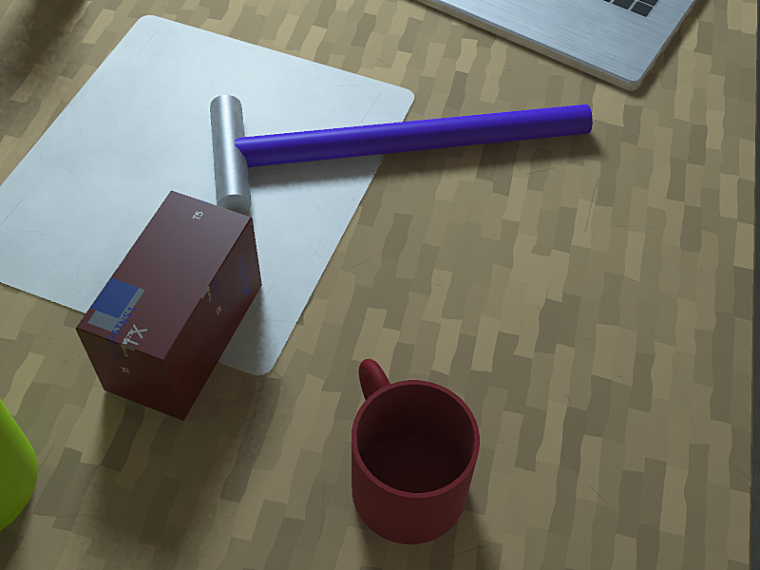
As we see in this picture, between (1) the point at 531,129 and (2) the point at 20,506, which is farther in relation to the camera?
(1) the point at 531,129

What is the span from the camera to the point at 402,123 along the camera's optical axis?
0.769 meters

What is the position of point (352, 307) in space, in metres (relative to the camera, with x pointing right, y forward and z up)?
(-0.020, 0.694, -0.017)

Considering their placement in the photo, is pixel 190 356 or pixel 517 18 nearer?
pixel 190 356

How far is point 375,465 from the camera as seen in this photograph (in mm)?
619

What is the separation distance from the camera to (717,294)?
709mm

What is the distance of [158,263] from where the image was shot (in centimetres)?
61.0

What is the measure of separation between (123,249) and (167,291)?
14.0 centimetres

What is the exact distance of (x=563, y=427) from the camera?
0.642 meters

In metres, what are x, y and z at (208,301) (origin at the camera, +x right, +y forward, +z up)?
(-0.112, 0.608, -0.011)

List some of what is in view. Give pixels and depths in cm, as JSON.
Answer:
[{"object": "mug", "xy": [410, 457], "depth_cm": 62.2}, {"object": "hammer", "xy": [368, 140], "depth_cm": 75.9}]

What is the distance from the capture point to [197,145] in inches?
30.79

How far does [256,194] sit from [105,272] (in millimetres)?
134

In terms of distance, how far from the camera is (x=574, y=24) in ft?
2.837

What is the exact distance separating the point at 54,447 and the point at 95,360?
0.228ft

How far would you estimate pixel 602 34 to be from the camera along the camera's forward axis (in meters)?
0.857

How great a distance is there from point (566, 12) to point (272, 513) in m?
0.546

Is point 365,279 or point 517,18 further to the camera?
point 517,18
